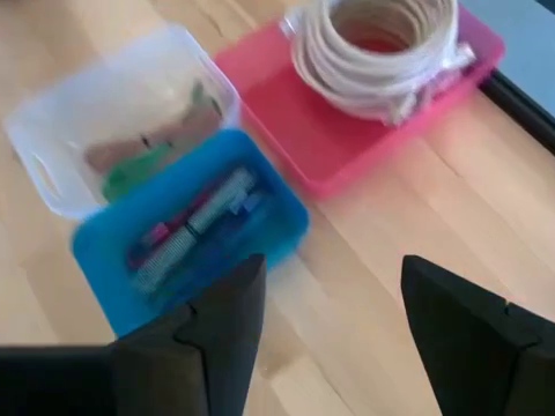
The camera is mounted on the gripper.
what is distance between the surface at <538, 165> and the blue bin located at <191, 240>
Tell me briefly. It's about 37.4 centimeters.
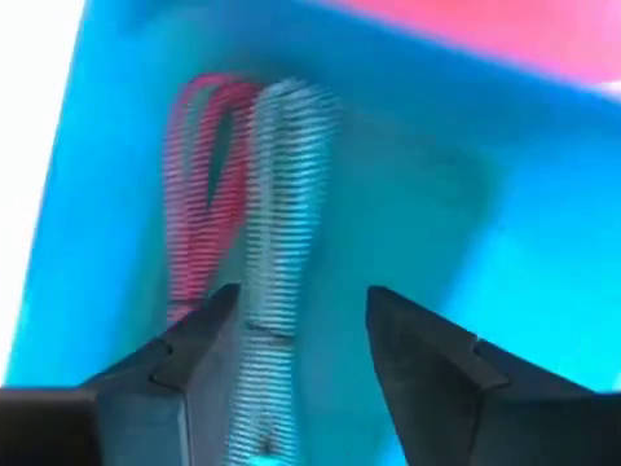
what is distance between the surface at <276, 137> and the surface at <313, 322>
Tell me briefly. It's about 6.4 centimeters.
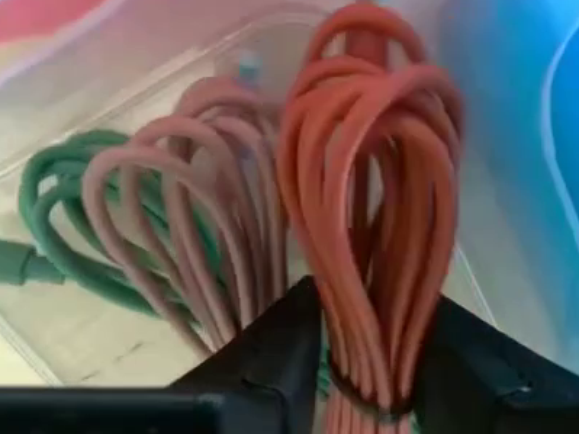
what is distance between the surface at <454, 312> and the surface at <364, 34>
Tell me briefly. It's about 5.5 centimeters.
